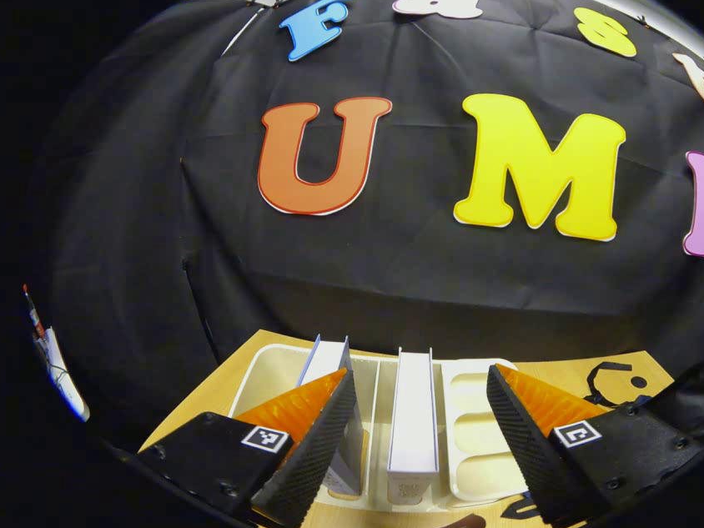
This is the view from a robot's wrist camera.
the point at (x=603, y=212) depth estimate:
31 centimeters
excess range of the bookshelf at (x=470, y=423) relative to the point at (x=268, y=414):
12 centimeters
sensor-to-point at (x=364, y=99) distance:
44 centimeters
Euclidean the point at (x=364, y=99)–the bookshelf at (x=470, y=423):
62 centimeters
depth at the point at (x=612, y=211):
30 centimeters
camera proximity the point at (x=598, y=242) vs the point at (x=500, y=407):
the point at (x=500, y=407)
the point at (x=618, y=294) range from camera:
33 centimeters
